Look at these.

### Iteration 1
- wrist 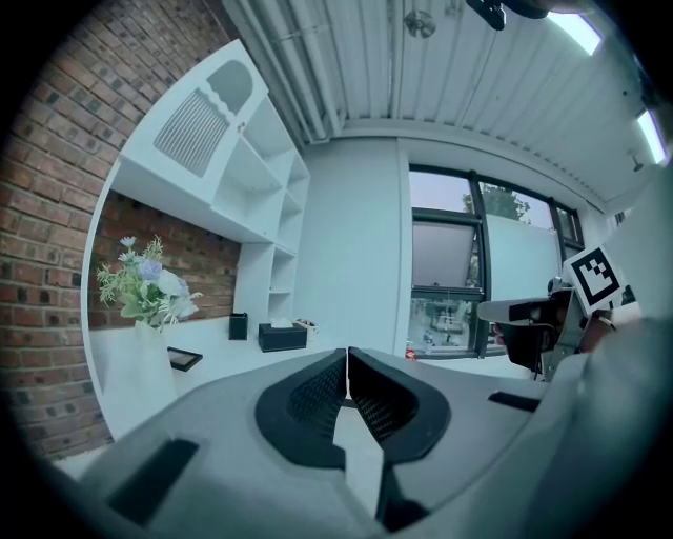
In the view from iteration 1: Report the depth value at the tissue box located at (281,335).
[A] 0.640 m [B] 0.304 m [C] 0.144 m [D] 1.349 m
A
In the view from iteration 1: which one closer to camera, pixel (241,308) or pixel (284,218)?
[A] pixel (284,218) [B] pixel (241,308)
B

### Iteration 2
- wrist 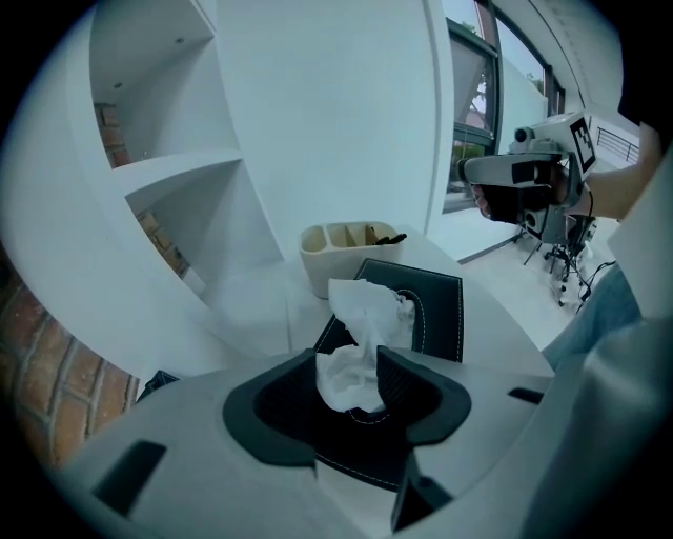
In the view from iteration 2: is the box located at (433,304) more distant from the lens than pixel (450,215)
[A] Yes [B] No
B
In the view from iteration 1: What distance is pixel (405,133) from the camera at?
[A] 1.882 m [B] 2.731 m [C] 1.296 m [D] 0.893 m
C
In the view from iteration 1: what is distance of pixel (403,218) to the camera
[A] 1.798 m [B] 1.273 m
B
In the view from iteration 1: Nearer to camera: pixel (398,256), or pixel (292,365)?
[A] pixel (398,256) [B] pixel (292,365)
B
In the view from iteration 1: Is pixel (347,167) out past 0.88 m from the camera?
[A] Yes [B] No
A
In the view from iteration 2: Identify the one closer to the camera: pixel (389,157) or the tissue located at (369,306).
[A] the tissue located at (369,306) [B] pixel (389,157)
A
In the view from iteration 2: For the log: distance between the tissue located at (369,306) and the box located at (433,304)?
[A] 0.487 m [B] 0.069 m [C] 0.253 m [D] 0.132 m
B
